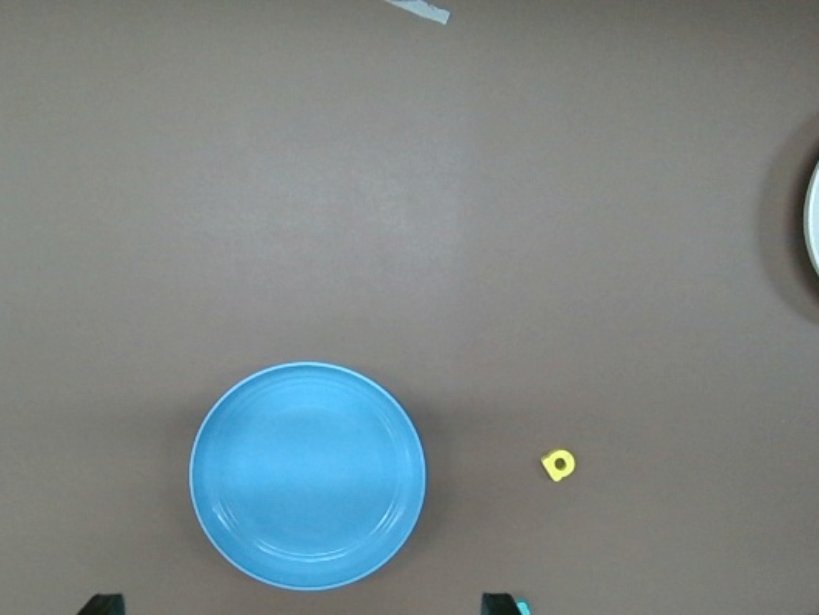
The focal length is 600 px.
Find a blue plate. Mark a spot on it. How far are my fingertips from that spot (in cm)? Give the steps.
Where the fingertips would meet: at (305, 606), depth ~ 16.4 cm
Blue plate: at (309, 457), depth ~ 52.5 cm
Forward = object depth - fingertip depth = 52.5 - 16.4 = 36.1 cm
Right of the fingertips ~ -1.9 cm
Down from the fingertips ~ 0.6 cm
Total distance = sqrt(forward**2 + right**2 + down**2) = sqrt(36.1**2 + (-1.9)**2 + 0.6**2) = 36.2 cm
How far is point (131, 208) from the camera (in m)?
0.50
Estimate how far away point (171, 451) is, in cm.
52.8
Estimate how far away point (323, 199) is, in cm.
50.0
